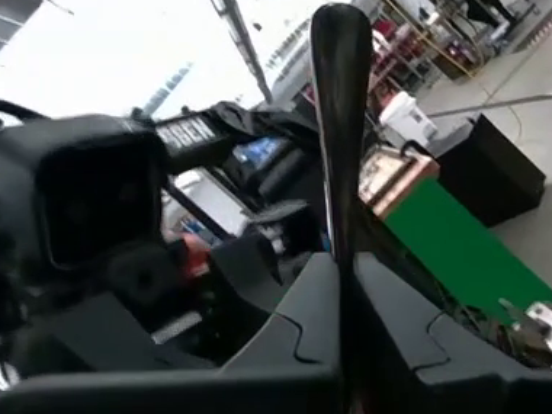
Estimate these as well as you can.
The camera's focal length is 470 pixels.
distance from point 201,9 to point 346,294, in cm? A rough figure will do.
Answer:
442 cm
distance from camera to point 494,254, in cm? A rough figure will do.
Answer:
163 cm
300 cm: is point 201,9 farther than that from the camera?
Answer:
yep
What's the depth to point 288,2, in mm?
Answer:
4626 mm
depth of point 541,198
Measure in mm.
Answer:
2512 mm
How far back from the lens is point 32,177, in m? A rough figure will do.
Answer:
0.16 m
